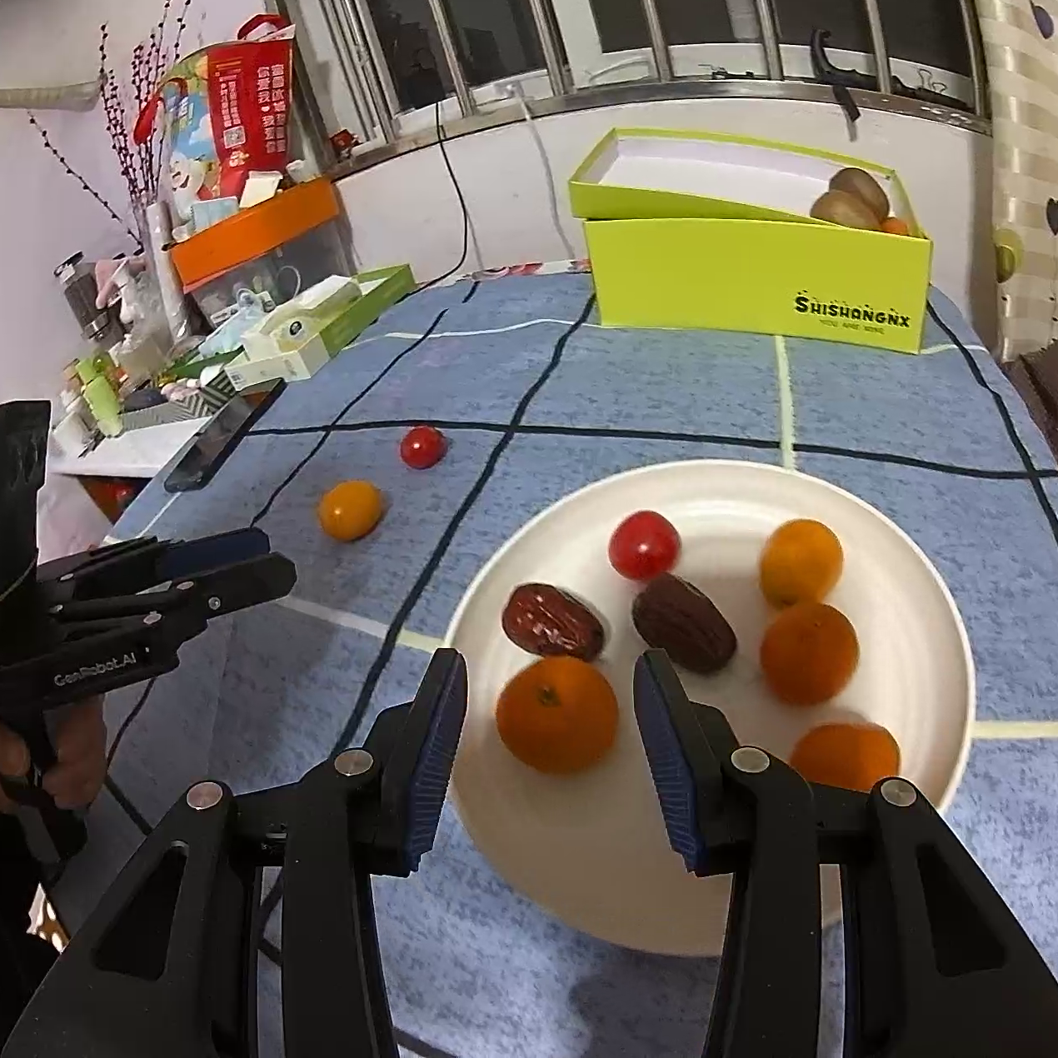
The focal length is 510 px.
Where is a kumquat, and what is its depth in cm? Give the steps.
Location: (351, 507)
Edge pixels: (329, 537), (371, 482)
Span in the image = sqrt((371 - 329)**2 + (537 - 482)**2) = 69 px
Physical span ~ 3.9 cm
Distance from the camera = focal length * physical span / span in the image = 510 * 3.9 / 69 = 28.8 cm
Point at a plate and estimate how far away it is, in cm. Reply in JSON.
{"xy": [716, 907], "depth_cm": 11.6}
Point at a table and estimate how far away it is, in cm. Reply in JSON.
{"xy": [882, 409], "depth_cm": 26.3}
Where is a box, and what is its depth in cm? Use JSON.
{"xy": [758, 282], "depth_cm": 32.4}
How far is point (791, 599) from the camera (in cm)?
17.1
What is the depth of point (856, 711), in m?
0.15
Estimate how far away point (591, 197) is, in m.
0.33
